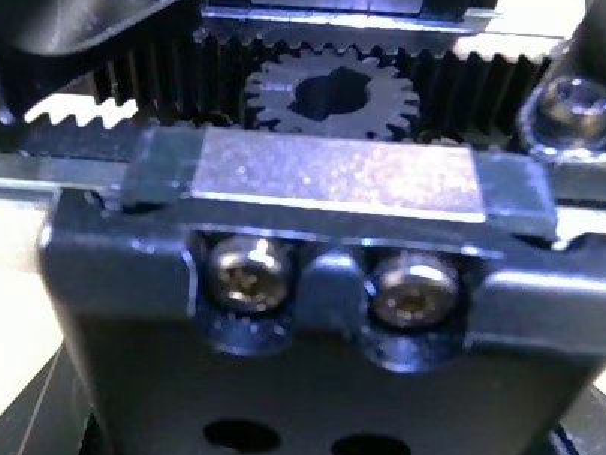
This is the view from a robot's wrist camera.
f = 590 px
- the spot at pixel [359, 14] distance from lens: 2.7in
- distance between the spot at pixel [403, 111] and the spot at pixel [93, 77]: 1.4in
- the spot at pixel [93, 77] observed depth: 2.6in
- lens-to-spot at pixel [332, 108] distance: 2.9in
